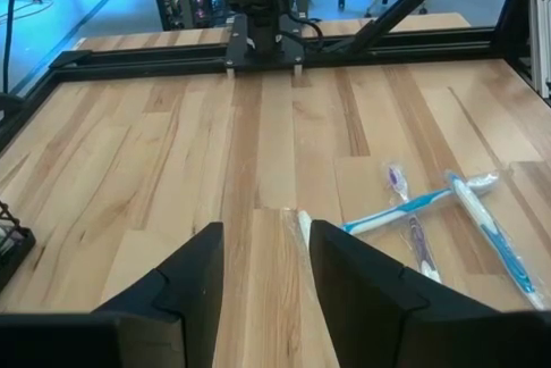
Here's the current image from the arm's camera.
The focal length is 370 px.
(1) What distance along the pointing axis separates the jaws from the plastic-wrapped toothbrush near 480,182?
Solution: 23.6 cm or so.
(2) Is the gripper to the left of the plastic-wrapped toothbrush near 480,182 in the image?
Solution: Yes
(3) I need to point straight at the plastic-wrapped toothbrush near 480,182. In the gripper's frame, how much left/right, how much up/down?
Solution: You'd move 22.8 cm to the right and 8.1 cm down.
